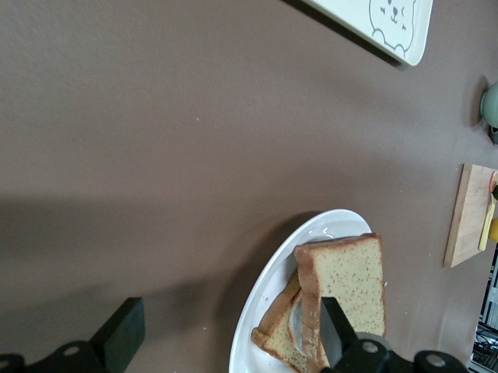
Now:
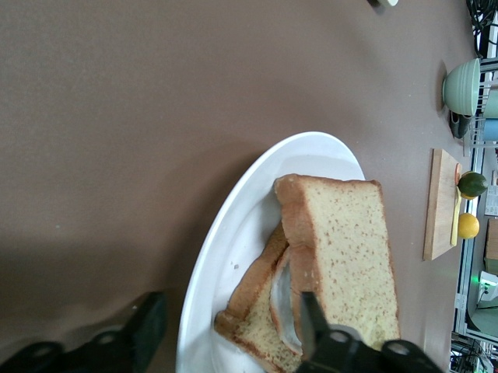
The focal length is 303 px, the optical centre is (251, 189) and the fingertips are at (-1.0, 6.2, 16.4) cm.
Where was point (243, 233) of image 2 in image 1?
[273, 277]
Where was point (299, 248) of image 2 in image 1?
[308, 294]
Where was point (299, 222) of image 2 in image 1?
[309, 279]
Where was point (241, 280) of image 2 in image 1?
[269, 308]
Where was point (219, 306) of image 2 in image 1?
[254, 325]
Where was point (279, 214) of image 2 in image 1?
[297, 265]
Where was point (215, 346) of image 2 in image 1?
[251, 350]
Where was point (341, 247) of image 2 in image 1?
[339, 293]
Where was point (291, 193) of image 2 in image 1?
[304, 259]
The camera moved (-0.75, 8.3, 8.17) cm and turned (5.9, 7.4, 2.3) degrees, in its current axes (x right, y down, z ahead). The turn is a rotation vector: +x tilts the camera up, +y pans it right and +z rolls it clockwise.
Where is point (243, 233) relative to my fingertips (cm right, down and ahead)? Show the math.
Same point in image 1: (273, 277)
Lens distortion: small
Corrected for the turn = (273, 277) rotated by (-5.9, -7.4, -2.3) degrees = (238, 312)
Disparity in y = 312 − 233 = 79 px
Pixels from centre = 312 − 189 = 123 px
Depth = (focal length × move down − pixels from centre × move ahead) / disparity = (303 × 8.3 − 123 × 8.17) / 79 = (2514.9 − 1004.91) / 79 = 1509.99 / 79 = 19.1 cm
Right of the camera = (x − centre x) × depth / focal length = (243 − 251) × 19.1 / 303 = -0.5 cm
Down from the camera = (y − centre y) × depth / focal length = (233 − 189) × 19.1 / 303 = 2.8 cm
Offset = (right, down, depth) − fingertips = (-0.5, 2.8, 19.1) − (-1.0, 6.2, 16.4) = (0.5, -3.4, 2.7) cm
Between the fingers? no
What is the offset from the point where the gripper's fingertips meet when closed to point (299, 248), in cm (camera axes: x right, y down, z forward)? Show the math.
Same point in image 1: (308, 294)
Lens distortion: small
Corrected for the turn = (308, 294) rotated by (-5.9, -7.4, -2.3) degrees = (275, 327)
Disparity in y = 327 − 248 = 79 px
Pixels from centre = 327 − 189 = 138 px
Depth = (focal length × move down − pixels from centre × move ahead) / disparity = (303 × 8.3 − 138 × 8.17) / 79 = (2514.9 − 1127.46) / 79 = 1387.44 / 79 = 17.6 cm
Right of the camera = (x − centre x) × depth / focal length = (299 − 251) × 17.6 / 303 = 2.8 cm
Down from the camera = (y − centre y) × depth / focal length = (248 − 189) × 17.6 / 303 = 3.4 cm
Offset = (right, down, depth) − fingertips = (2.8, 3.4, 17.6) − (-1.0, 6.2, 16.4) = (3.8, -2.8, 1.2) cm
Between the fingers? no
